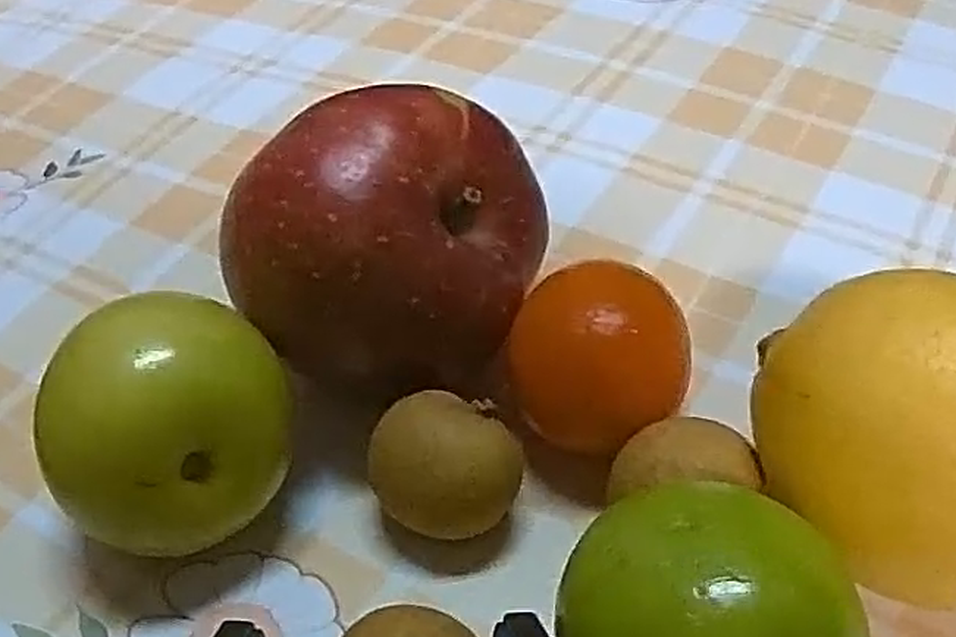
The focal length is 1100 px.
**Would the left-right distance between the lemon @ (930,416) and the green apple @ (163,402) start shrinking if the lemon rolled toward the left of the picture?**
yes

**Where would you grab the green apple @ (163,402), its right or left side, to pull it out toward the nearest side edge of the image?**
left

**If the red apple @ (384,238) were pushed toward the left edge of the photo, would it get horizontally farther from the lemon?**
yes

